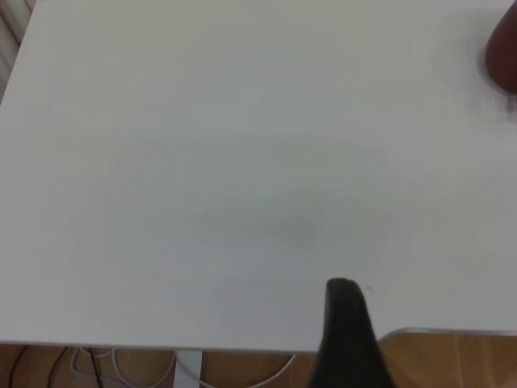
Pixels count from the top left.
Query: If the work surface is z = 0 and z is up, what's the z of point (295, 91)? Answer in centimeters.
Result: 0.0cm
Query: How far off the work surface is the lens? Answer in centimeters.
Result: 45.0cm
